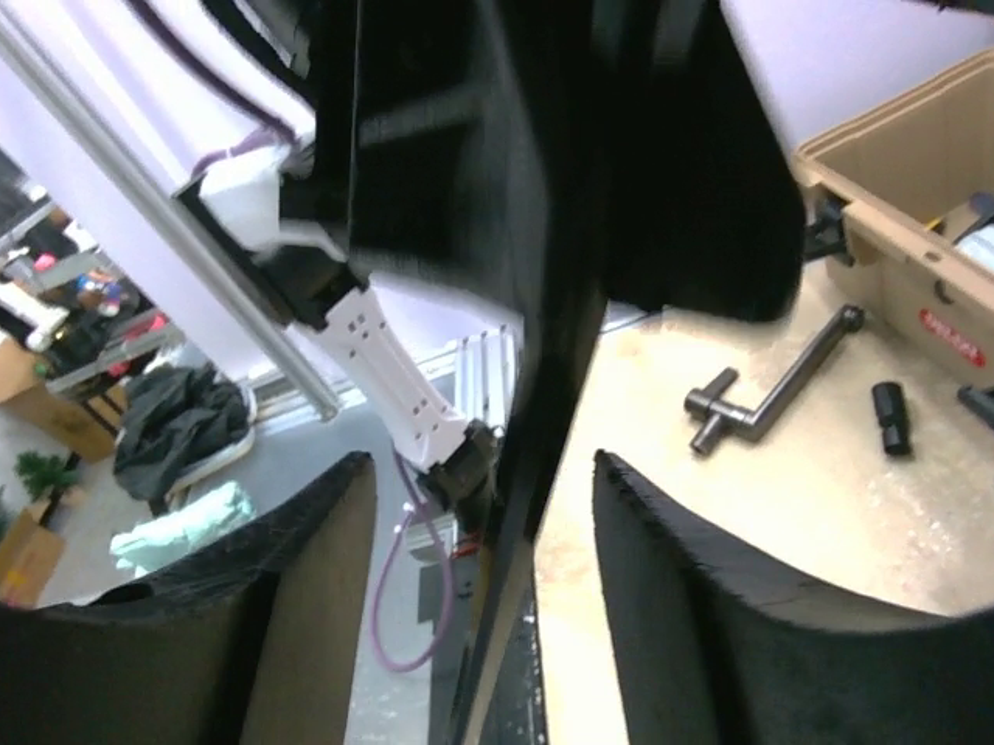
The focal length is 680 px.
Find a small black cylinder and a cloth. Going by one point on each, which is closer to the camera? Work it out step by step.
Small black cylinder: at (889, 395), depth ≈ 62.6 cm
Cloth: at (190, 418), depth ≈ 96.5 cm
Depths: 62.6 < 96.5
Answer: small black cylinder
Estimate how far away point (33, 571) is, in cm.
240.8
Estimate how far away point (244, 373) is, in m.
1.163
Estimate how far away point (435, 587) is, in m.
0.722
